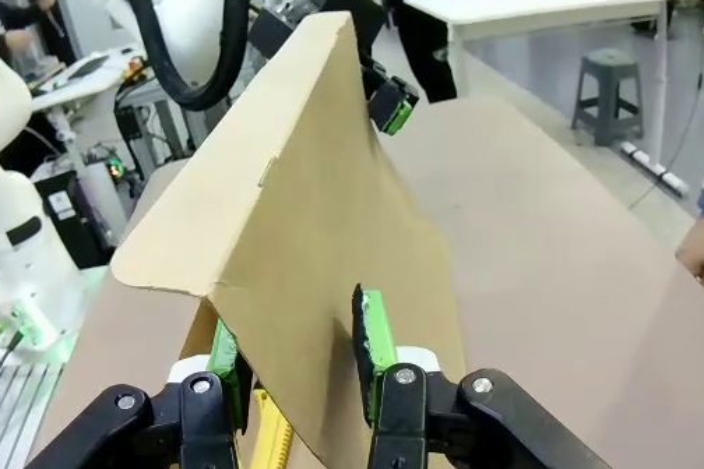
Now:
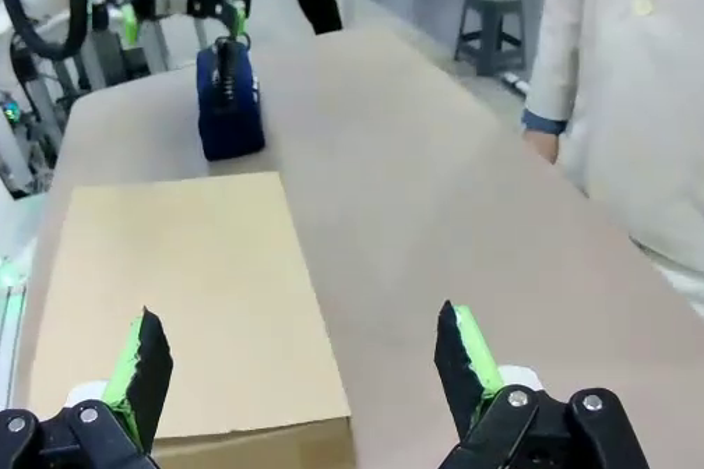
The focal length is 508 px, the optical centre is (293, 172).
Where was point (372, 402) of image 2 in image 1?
out of view
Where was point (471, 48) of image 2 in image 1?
[589, 115]
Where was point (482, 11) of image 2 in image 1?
[599, 77]
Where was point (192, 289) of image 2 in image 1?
hidden
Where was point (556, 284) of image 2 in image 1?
[684, 441]
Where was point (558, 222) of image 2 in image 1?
[693, 354]
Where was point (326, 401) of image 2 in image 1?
out of view
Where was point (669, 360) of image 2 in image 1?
out of view
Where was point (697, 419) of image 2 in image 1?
out of view
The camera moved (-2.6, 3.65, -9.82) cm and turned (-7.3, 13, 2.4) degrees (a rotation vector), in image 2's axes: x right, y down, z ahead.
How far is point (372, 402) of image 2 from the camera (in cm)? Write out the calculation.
Match in image 1: out of view, so can't triangulate
Depth by eye ≈ 34.4 cm
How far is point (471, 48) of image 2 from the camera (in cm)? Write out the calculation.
Match in image 1: (589, 115)
Lens distortion: too large to triangulate
Depth by eye ≈ 264.8 cm
